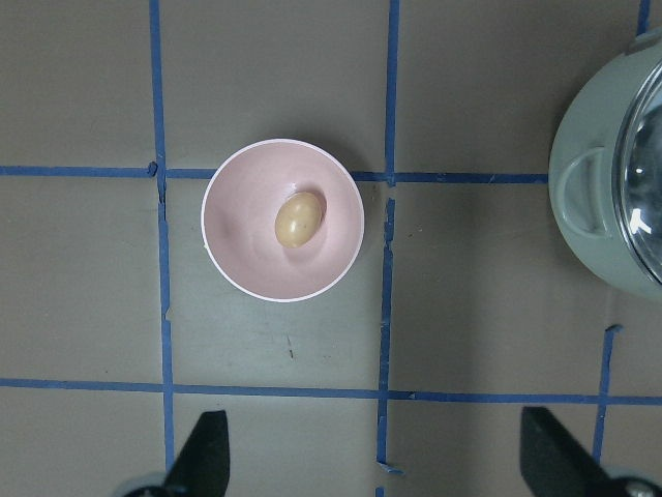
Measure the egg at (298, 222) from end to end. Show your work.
Real size ~ 5.4 cm
Endpoints: (298, 193), (298, 246)
Size in pixels = 246 - 193 = 53 px
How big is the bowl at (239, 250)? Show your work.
Real size ~ 15.0 cm
Endpoints: (201, 220), (364, 220)
Size in pixels = 364 - 201 = 163 px
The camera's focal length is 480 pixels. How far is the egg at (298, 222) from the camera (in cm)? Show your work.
Depth = focal length * real size / size in pixels = 480 * 5.4 / 53 = 48.9 cm
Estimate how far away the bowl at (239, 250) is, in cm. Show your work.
Depth = focal length * real size / size in pixels = 480 * 15.0 / 163 = 44.2 cm
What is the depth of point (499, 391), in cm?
52.6
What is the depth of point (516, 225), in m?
0.496
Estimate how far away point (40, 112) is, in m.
0.491
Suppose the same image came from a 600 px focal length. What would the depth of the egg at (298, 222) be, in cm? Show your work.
Depth = focal length * real size / size in pixels = 600 * 5.4 / 53 = 61.1 cm
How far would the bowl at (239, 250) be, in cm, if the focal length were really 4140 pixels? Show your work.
Depth = focal length * real size / size in pixels = 4140 * 15.0 / 163 = 381.0 cm
